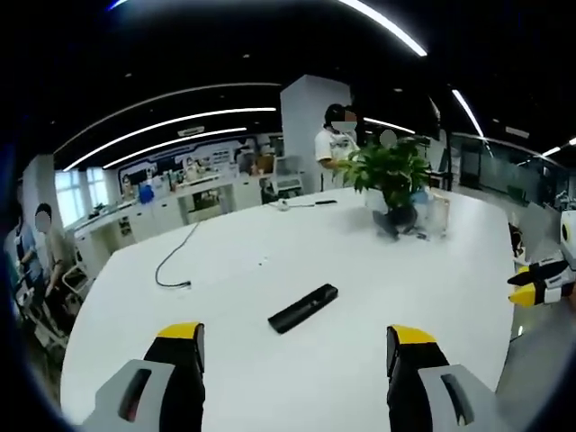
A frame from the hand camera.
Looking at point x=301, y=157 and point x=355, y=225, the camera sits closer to point x=355, y=225.
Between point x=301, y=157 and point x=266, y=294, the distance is 2.93 m.
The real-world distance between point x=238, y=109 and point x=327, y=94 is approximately 2.20 m.
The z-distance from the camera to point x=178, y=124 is 3.29 m.
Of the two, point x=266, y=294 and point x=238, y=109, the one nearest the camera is point x=266, y=294.
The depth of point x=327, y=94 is 2.52 m.
